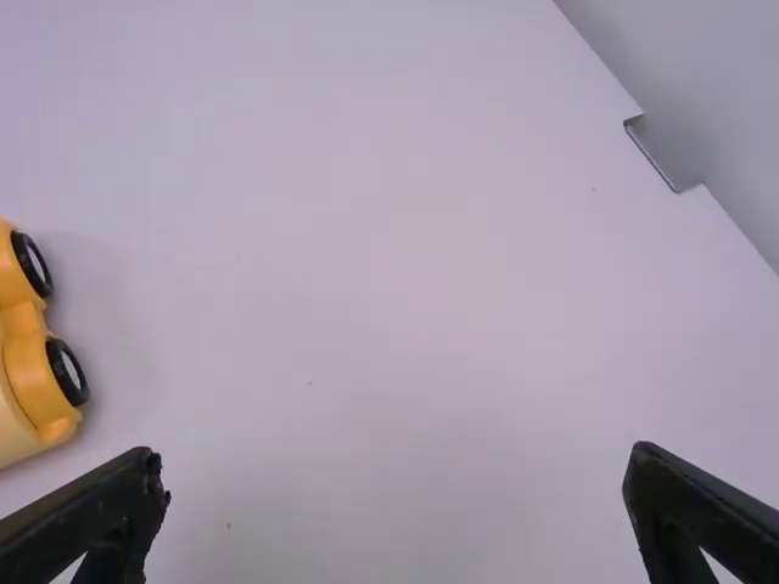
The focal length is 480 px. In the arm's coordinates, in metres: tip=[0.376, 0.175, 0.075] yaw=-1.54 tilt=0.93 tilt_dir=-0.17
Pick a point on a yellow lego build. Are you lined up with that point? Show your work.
Yellow lego build: at (44, 388)
Where the gripper would land, going straight down: (325, 499)
Gap right in the image ≈ -0.099 m
Gap up in the image ≈ 0.031 m
Image right, in the arm's axes = (cos(yaw), sin(yaw)) = (cos(-1.54), sin(-1.54)) = (0.031, -1.000)
Image up, in the arm's axes = (-sin(yaw), cos(yaw)) = (1.000, 0.031)
Move = gap right × image right + gap up × image up = -0.099 × (0.031, -1.000) + 0.031 × (1.000, 0.031) = (0.028, 0.100) m
New position = tip + move = (0.376, 0.175) + (0.028, 0.100) = (0.404, 0.275) m
Distance to move = √(0.028² + 0.100²) = 0.104 m
Lined up (within 0.02 m)? 0.104 ≥ 0.02, so no
